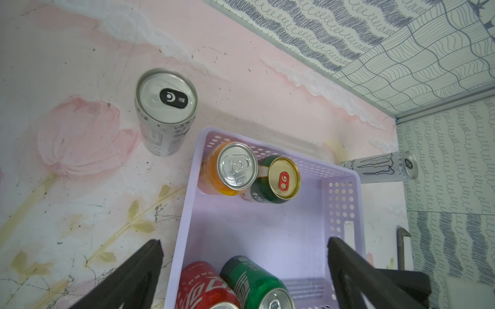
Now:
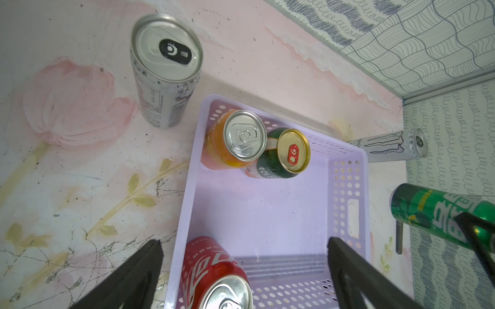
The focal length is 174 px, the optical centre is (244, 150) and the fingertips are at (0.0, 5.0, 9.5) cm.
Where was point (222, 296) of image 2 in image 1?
out of view
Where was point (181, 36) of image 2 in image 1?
[179, 84]
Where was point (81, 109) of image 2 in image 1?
[88, 141]
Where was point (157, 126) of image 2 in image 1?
[158, 154]
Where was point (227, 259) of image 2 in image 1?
[221, 286]
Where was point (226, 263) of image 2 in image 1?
[220, 290]
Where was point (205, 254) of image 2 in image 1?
[200, 280]
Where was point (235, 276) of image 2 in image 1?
[228, 303]
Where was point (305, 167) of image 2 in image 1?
[296, 193]
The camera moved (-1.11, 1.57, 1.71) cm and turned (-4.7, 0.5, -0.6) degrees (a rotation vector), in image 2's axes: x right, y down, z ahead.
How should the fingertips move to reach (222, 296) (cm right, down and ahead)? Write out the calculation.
In image 1: out of view, so can't triangulate
Depth by eye ~ 16.1 cm
Right of the camera ~ -2.1 cm
Down from the camera ~ 12.7 cm
Offset = (right, down, depth) - fingertips = (-2.1, 12.7, 16.1) - (0.0, 5.0, 9.5) = (-2.1, 7.7, 6.6) cm
Between the fingers? no
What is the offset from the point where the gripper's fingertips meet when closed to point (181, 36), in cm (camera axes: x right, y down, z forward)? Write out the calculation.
In image 1: (179, 84)
Lens distortion: small
With the camera's turn undone = (179, 84) rotated by (4.7, -0.5, 0.6) degrees = (176, 66)
Parallax in y = 66 - 36 = 30 px
Pixels from centre = 66 - 150 = -84 px
Depth = (focal length * move down - pixels from centre * move ahead) / parallax = (174 * 1.57 - (-84) * 1.71) / 30 = (273.18 - (-143.64)) / 30 = 416.82 / 30 = 13.9 cm
Right of the camera ~ -5.1 cm
Down from the camera ~ -8.6 cm
Offset = (right, down, depth) - fingertips = (-5.1, -8.6, 13.9) - (0.0, 5.0, 9.5) = (-5.1, -13.6, 4.4) cm
Between the fingers? no
